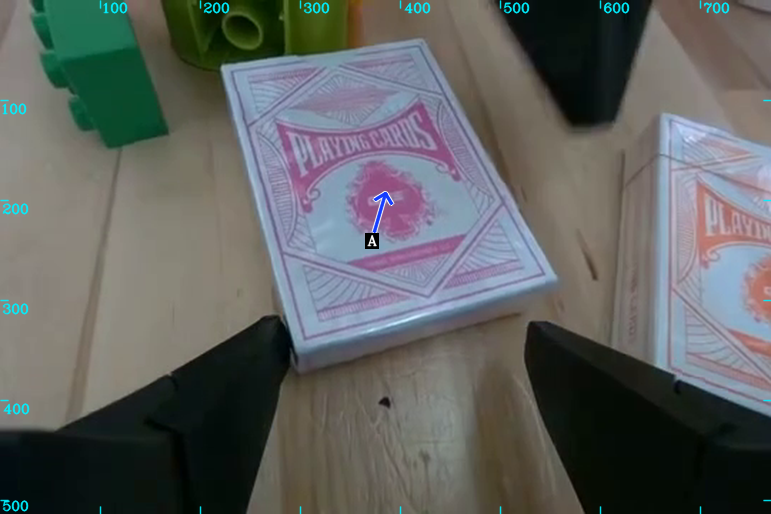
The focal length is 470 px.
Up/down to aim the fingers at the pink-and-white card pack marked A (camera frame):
up
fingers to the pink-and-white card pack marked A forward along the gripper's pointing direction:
2 cm
